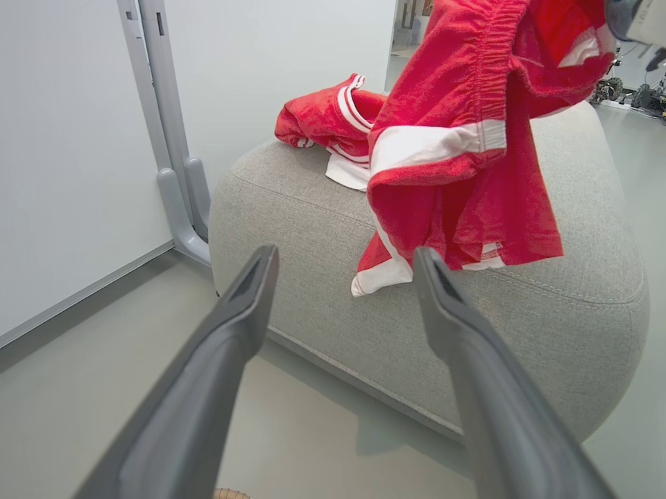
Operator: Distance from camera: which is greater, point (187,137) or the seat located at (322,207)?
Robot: The more distant is point (187,137).
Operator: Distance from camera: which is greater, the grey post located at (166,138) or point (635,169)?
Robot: The more distant is point (635,169).
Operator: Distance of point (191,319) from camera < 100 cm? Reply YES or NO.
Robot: YES
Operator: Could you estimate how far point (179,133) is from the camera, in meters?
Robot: Around 0.667 m.
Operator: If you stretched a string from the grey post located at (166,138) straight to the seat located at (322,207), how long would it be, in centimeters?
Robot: Roughly 44.1 cm.
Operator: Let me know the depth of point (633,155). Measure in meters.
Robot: About 1.766 m.
